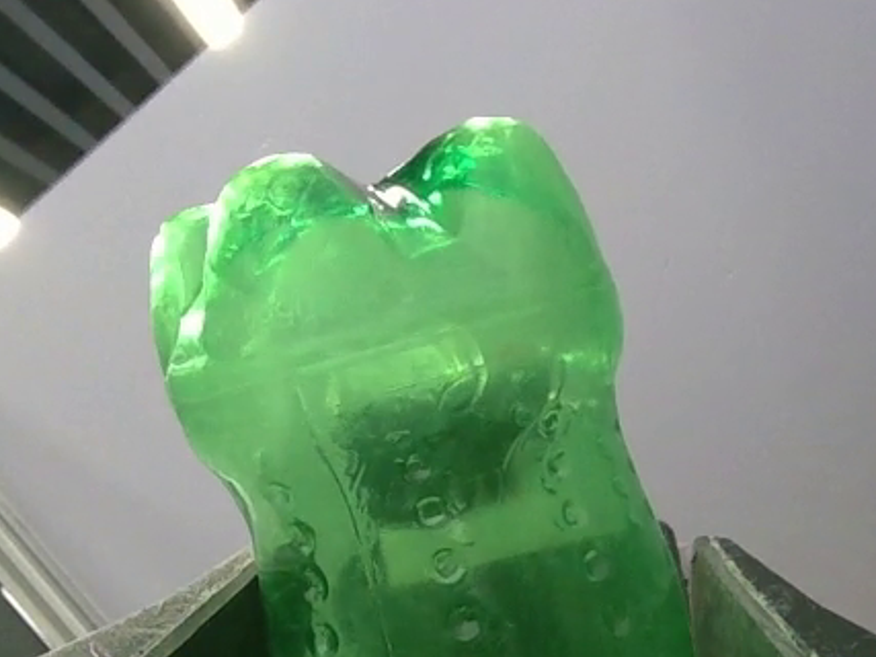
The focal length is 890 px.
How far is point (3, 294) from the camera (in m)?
0.754
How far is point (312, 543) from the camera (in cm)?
11.0
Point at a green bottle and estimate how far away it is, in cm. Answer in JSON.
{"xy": [388, 317], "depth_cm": 10.7}
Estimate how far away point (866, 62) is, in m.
0.715
